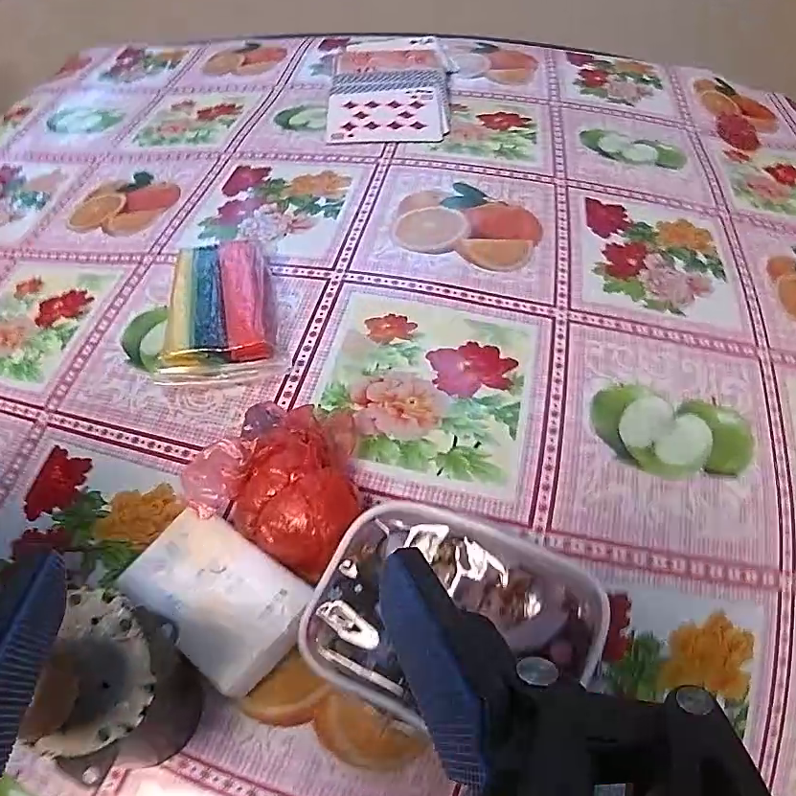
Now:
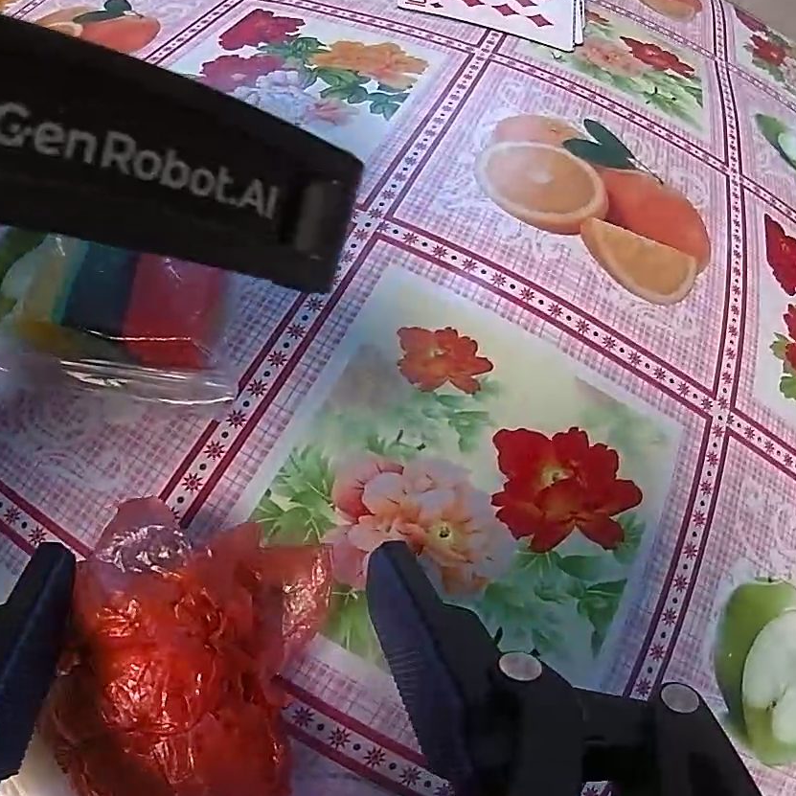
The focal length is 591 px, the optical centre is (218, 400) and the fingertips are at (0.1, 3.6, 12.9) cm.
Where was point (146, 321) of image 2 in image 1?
[238, 337]
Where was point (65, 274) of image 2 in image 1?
[188, 327]
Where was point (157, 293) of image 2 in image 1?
[240, 322]
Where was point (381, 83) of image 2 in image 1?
[327, 198]
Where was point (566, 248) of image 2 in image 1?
[448, 259]
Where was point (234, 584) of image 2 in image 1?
[315, 426]
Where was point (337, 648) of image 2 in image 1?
[372, 463]
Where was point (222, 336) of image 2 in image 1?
[276, 344]
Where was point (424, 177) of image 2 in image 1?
[362, 245]
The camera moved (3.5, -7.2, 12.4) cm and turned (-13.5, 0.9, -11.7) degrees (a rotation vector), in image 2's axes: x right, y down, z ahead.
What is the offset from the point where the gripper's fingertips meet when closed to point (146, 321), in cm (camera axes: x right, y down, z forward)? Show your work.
Match in image 1: (238, 337)
Lens distortion: small
With the camera's turn undone = (238, 337) rotated by (13.5, -0.9, 11.7) degrees = (257, 196)
Disparity in y = 196 - 321 = -125 px
Pixels from centre = 196 - 400 = -204 px
Depth = (focal length · move down - pixels from centre · move ahead) / disparity = (591 · (-7.2) - (-204) · 12.4) / (-125) = (-4255.2 - (-2529.6)) / (-125) = -1725.6 / (-125) = 13.8 cm
Right of the camera = (x - centre x) · depth / focal length = (146 - 218) · 13.8 / 591 = -1.7 cm
Down from the camera = (y - centre y) · depth / focal length = (321 - 400) · 13.8 / 591 = -1.8 cm
Offset = (right, down, depth) - fingertips = (-1.7, -1.8, 13.8) - (0.1, 3.6, 12.9) = (-1.8, -5.4, 0.9) cm
Between the fingers? no
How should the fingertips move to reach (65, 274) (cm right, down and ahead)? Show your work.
Match in image 1: (188, 327)
Lens distortion: small
With the camera's turn undone = (188, 327) rotated by (13.5, -0.9, 11.7) degrees = (208, 173)
Disparity in x = 208 - 65 = 143 px
Pixels from centre = 208 - 218 = -10 px
Depth = (focal length · move right - pixels from centre · move ahead) / disparity = (591 · 3.5 - (-10) · 12.4) / 143 = (2068.5 - (-124)) / 143 = 2192.5 / 143 = 15.3 cm
Right of the camera ≈ -4.1 cm
Down from the camera ≈ -3.4 cm
Offset = (right, down, depth) - fingertips = (-4.1, -3.4, 15.3) - (0.1, 3.6, 12.9) = (-4.2, -7.0, 2.4) cm
Between the fingers? no
